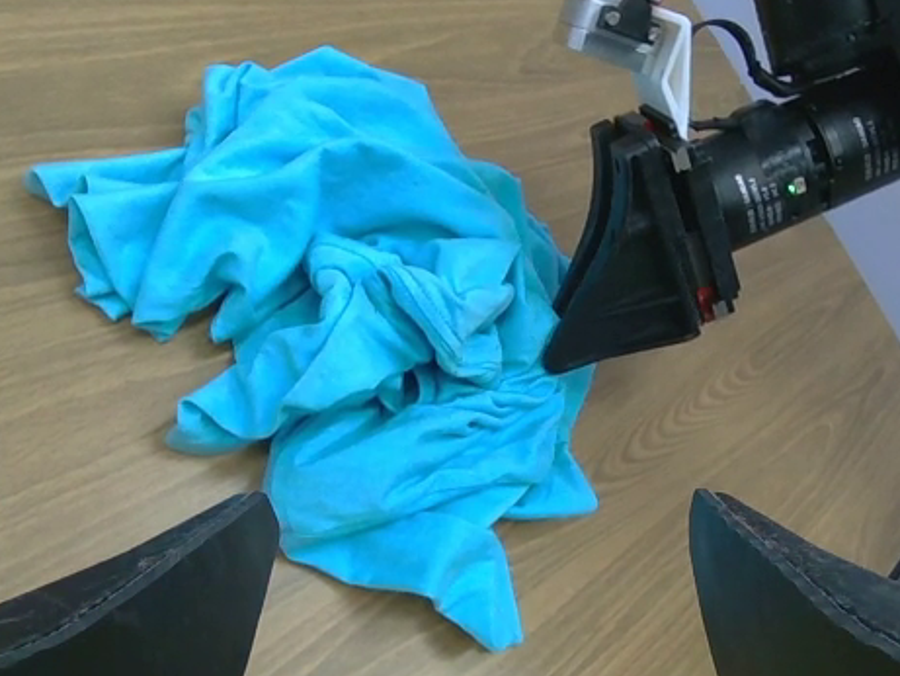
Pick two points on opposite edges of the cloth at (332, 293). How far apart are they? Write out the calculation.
Actual span ≈ 27.9 cm
Endpoints: (203, 80), (515, 594)
Span in the image = sqrt((515 - 203)^2 + (594 - 80)^2) = 601 px
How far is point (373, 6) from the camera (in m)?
0.483
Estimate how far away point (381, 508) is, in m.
0.319
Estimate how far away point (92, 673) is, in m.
0.086
